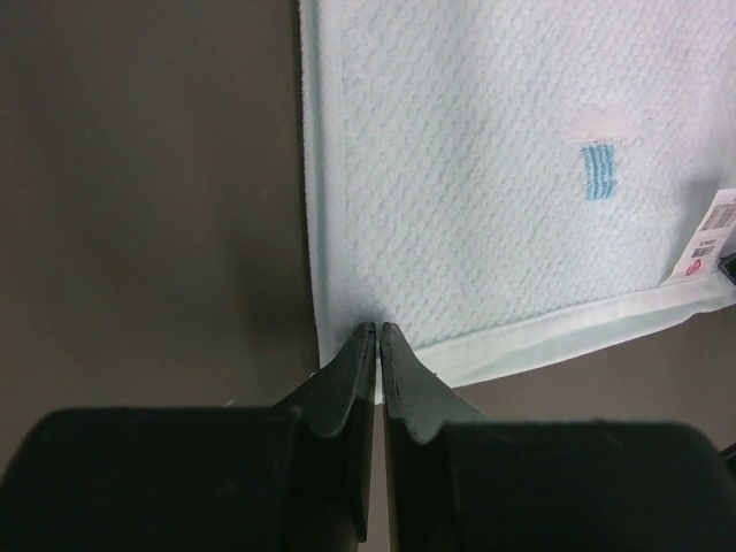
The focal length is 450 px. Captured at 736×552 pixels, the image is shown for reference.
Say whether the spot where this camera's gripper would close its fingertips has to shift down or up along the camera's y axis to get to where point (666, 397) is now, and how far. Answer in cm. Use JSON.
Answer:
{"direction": "down", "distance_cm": 4.9}

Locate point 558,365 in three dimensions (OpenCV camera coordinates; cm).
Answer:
(8.3, 4.0, 20.1)

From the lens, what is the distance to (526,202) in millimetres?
164

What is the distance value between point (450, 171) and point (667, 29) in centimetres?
11.0

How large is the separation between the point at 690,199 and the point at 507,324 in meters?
0.108

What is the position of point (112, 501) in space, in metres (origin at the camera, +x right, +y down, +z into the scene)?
(-0.018, 0.015, 0.030)

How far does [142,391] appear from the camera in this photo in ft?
0.415

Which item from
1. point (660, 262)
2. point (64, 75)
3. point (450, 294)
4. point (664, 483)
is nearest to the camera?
point (664, 483)

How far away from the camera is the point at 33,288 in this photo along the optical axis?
10.9cm

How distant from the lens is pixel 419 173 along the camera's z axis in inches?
5.63

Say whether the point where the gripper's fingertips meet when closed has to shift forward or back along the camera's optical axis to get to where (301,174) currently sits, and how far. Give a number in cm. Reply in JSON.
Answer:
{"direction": "back", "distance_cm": 1.9}

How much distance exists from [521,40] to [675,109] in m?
0.085

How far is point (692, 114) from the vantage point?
188mm

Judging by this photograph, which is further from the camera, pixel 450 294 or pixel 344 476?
pixel 450 294

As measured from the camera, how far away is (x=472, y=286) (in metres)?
0.164

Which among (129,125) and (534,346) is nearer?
(129,125)

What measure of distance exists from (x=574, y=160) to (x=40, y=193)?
0.168 meters

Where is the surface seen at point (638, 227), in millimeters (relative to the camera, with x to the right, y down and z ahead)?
(114, -21, 192)

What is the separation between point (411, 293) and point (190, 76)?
9.1cm

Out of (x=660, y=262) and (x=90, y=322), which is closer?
(x=90, y=322)

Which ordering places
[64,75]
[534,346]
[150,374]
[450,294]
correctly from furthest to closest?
[534,346]
[450,294]
[150,374]
[64,75]

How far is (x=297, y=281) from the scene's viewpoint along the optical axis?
0.138m

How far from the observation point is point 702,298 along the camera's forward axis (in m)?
0.228

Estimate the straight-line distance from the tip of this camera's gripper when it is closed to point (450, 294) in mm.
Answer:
31

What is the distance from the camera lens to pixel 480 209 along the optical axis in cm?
15.7

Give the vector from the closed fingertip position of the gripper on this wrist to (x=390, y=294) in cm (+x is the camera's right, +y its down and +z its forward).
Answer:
(0.5, -1.3, 0.1)
